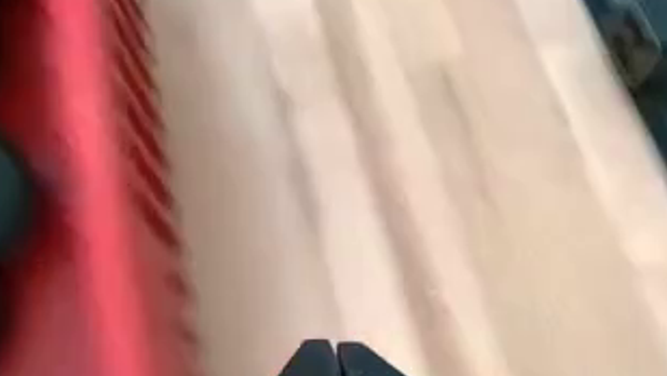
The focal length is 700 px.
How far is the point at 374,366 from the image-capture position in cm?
9.4

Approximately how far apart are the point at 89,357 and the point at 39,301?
0.180 feet

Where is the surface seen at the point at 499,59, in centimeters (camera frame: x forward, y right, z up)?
(52.9, 11.9, 9.2)

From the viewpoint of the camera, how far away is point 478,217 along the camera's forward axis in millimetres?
474

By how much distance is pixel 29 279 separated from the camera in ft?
1.509

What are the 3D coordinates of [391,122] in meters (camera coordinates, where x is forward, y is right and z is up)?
(0.509, 0.040, 0.046)

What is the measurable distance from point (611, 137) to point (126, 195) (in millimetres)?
354

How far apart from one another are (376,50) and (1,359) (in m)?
0.344

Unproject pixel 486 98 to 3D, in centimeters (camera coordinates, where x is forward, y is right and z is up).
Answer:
(51.5, 10.8, 6.2)

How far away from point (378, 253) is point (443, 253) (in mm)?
42

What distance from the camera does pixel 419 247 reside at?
18.32 inches

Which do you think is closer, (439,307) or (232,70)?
(439,307)

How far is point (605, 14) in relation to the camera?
1.745 ft

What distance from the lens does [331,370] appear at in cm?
9.1

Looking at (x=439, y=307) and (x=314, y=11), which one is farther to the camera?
(x=314, y=11)

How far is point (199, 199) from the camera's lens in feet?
1.597

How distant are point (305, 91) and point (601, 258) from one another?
0.763 feet

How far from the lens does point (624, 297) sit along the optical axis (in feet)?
1.462

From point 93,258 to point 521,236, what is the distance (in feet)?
0.979

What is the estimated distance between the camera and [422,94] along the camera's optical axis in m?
0.519
